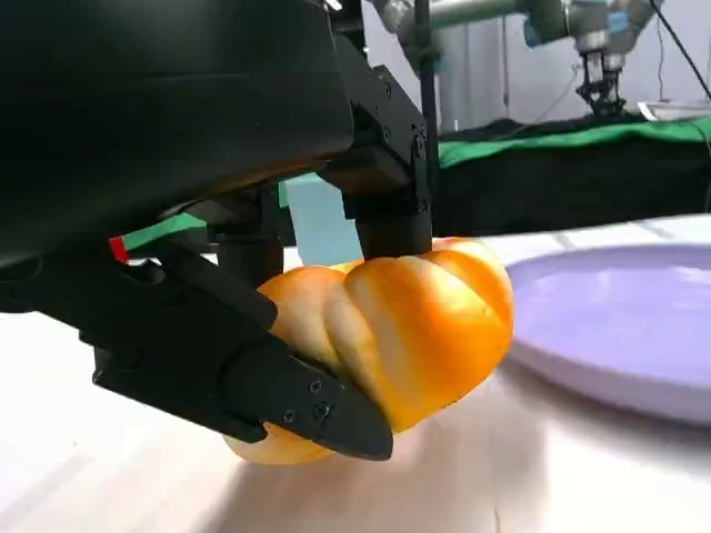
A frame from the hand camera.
So how far is point x=538, y=293 from point x=433, y=489 in mm? No need to be exact.

Somewhere around 175 mm.

Figure out whether point x=620, y=106 or point x=538, y=293 is nearer the camera.

Point x=538, y=293 is closest.

I'm checking: point x=499, y=459 further than 110 mm from the camera? (Y/N)

Y.

Range to point x=433, y=489 in mm? No need to be exact.

Somewhere near 149 mm.

Please tell me the depth of point x=154, y=452 as seen from the camera. Give it in mm. No need to be exact.

About 190 mm from the camera.

Compare point x=620, y=459 with point x=511, y=241: which one is closer to the camera?

The nearer one is point x=620, y=459.

Taking depth into account, what's the distance between point x=620, y=459 and point x=499, y=459 in mm? No need to be exact.

It's about 41 mm.

